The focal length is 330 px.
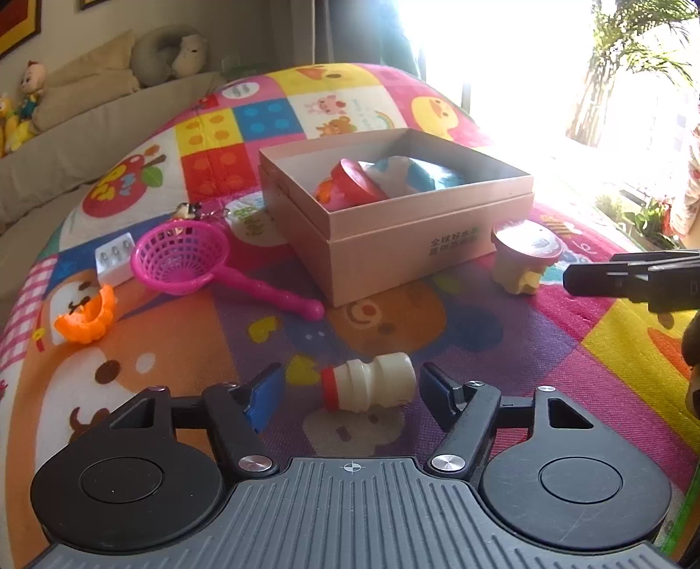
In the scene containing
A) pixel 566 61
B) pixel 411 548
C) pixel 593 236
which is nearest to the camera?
pixel 411 548

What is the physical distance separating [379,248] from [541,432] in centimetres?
15.7

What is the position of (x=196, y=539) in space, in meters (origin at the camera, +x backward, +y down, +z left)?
(-0.038, 0.041, 0.025)

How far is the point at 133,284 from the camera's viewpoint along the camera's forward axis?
0.835 feet

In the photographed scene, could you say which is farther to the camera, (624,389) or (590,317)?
(590,317)

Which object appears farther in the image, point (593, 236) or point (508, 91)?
point (508, 91)

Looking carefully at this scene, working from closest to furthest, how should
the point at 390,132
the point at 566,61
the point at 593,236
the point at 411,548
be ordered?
the point at 411,548 → the point at 593,236 → the point at 390,132 → the point at 566,61

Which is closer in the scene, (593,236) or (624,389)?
(624,389)

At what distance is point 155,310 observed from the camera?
0.226 metres

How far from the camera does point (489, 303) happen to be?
22.2 centimetres

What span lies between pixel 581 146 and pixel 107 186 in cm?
192.8

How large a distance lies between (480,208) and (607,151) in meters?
1.804

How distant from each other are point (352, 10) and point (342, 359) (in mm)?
1225

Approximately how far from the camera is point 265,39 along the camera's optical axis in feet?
3.371

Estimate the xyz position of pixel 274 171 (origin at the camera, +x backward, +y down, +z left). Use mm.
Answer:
(-267, -102, 66)

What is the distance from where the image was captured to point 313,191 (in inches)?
14.65

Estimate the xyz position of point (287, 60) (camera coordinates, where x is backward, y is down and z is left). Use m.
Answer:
(-0.841, -0.724, 0.201)

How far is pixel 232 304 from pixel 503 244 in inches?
7.71

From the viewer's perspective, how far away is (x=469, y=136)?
595 mm

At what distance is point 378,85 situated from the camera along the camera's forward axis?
567 millimetres

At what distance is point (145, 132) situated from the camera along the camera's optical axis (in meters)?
0.894

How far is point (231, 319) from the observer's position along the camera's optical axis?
0.714 feet

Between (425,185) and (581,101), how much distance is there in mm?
1782
